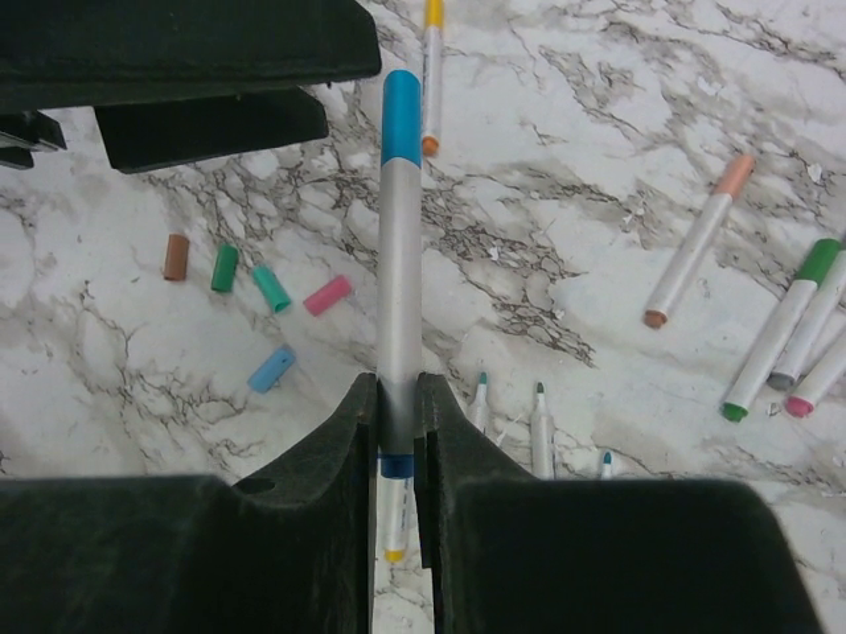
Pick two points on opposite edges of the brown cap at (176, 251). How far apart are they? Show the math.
Actual size: about 3.2 cm
Endpoints: (174, 281), (178, 233)
Apparent size = sqrt((178 - 174)^2 + (281 - 233)^2) = 48 px
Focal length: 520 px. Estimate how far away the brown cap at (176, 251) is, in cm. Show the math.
Depth = focal length * actual size / apparent size = 520 * 3.2 / 48 = 34.7 cm
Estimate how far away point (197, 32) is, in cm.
9.6
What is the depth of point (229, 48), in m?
0.10
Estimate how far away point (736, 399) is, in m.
0.29
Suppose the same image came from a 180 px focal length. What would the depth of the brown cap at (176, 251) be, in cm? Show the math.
Depth = focal length * actual size / apparent size = 180 * 3.2 / 48 = 12.0 cm
